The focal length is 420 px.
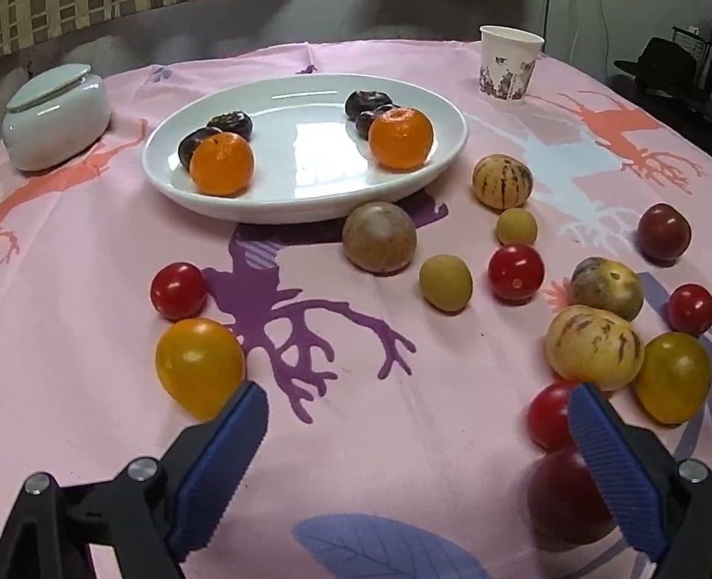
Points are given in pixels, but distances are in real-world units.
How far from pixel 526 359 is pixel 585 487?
0.08 m

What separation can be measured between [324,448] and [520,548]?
8.5 cm

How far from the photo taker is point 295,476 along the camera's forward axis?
0.15m

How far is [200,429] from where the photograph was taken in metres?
0.09

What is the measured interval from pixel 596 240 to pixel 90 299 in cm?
32.4

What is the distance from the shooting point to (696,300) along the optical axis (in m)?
0.17

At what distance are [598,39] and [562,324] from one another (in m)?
1.38

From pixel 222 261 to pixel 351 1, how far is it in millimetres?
964

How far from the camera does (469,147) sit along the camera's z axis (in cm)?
33.6

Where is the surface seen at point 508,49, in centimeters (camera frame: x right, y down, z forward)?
(15.1, -24.8, 35.8)

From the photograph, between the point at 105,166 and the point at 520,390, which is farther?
the point at 105,166

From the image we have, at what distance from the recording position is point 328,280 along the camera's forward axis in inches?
8.71

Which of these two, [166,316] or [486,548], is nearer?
[486,548]

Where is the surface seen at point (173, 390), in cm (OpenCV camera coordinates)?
(-7.3, 4.0, 15.2)

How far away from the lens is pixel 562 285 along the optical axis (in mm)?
217

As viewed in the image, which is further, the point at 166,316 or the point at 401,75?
the point at 401,75

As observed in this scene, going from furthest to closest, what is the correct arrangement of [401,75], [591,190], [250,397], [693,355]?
[401,75]
[591,190]
[693,355]
[250,397]

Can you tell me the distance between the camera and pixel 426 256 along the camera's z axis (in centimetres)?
23.6

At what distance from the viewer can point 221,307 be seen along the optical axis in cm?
21.1

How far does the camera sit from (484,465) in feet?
0.49

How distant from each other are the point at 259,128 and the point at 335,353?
0.25 metres

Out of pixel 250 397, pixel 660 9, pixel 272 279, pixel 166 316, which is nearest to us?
pixel 250 397

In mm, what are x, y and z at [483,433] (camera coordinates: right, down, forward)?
(51, 60, 158)
